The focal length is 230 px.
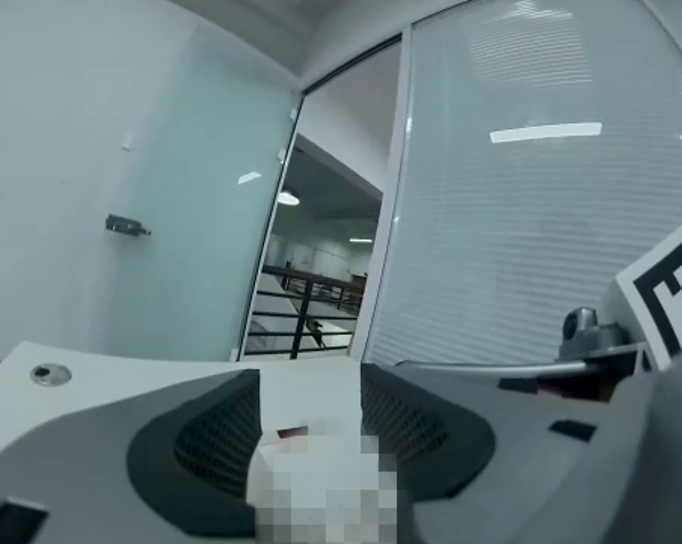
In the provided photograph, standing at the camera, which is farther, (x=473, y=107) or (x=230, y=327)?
(x=230, y=327)

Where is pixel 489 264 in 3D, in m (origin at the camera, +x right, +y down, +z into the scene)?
(0.405, -0.014, 0.582)

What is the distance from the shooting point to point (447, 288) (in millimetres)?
647

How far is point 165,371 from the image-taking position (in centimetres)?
32.7

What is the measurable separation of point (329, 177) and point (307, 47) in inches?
79.45

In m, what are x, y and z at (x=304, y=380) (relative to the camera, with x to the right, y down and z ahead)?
(-0.079, 0.251, 0.498)

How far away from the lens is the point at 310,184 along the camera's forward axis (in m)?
3.60

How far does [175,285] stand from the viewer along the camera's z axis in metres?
1.02

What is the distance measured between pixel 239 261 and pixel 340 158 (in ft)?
4.62

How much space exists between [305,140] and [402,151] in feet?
4.25

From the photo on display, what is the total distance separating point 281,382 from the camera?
0.46 metres

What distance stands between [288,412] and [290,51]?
90.14 inches

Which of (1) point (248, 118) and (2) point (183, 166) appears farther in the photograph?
(1) point (248, 118)

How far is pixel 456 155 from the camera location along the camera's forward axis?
0.66 m

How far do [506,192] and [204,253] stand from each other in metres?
1.34

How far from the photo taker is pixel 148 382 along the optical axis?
0.28 meters

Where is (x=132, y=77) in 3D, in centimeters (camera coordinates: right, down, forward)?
(-104.7, -100.4, 61.8)

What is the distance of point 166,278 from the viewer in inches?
38.45

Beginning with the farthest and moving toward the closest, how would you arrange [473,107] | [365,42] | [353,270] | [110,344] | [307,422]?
[353,270] → [365,42] → [110,344] → [473,107] → [307,422]

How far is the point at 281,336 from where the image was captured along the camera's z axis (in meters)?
2.10

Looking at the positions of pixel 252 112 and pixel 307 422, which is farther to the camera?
pixel 252 112

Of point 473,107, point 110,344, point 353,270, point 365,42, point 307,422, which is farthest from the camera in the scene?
point 353,270

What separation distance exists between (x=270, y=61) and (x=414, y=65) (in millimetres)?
1066
